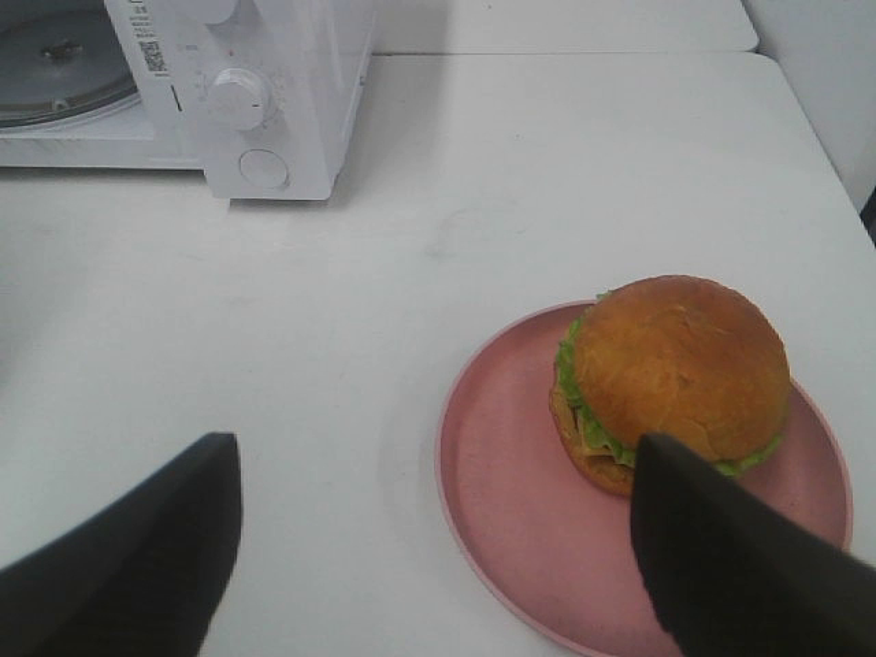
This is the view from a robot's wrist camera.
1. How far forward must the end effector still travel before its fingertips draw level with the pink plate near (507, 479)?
About 21.1cm
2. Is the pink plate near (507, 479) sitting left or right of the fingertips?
Right
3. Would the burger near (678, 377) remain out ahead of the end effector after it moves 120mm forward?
Yes
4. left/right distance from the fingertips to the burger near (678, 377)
Right 11.0cm
